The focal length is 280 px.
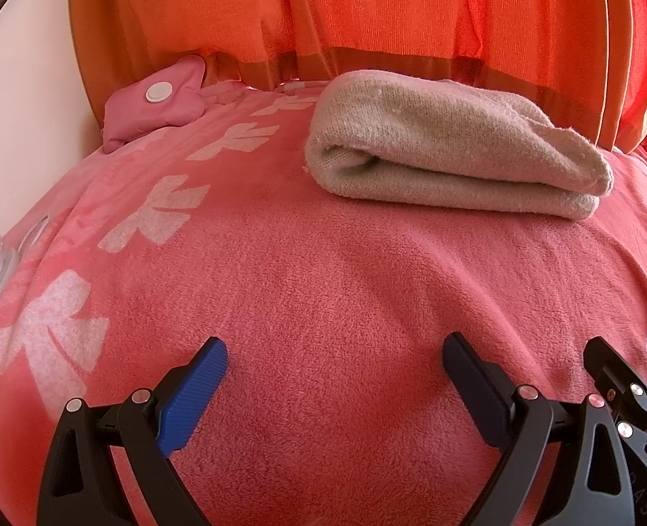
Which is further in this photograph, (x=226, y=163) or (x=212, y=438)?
(x=226, y=163)

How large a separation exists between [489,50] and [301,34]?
0.321 meters

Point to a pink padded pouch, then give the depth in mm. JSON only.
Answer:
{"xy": [153, 103], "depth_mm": 346}

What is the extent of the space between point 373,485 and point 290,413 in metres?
0.043

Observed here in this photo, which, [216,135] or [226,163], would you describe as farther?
[216,135]

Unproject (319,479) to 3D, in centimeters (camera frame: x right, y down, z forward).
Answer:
(-0.2, 7.7, 7.7)

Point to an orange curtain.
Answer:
[379,17]

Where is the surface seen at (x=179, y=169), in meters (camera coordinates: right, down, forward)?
(-0.152, -0.097, 0.251)

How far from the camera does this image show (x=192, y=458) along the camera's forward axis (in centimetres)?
8.2

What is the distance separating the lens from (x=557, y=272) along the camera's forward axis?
0.125m

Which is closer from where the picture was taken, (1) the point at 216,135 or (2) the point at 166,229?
(2) the point at 166,229

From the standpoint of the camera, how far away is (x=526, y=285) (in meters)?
0.122

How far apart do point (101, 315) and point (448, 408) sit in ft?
0.631

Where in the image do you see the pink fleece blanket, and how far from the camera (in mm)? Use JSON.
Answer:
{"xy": [334, 288], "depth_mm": 134}

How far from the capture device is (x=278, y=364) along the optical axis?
109 mm

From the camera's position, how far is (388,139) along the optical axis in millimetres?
148

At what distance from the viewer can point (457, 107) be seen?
136 millimetres

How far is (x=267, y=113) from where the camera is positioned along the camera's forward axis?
34.8cm

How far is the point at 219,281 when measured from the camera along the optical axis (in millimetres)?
142

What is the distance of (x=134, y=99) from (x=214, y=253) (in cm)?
42.3

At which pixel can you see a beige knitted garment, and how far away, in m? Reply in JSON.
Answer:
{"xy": [450, 143], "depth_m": 0.145}
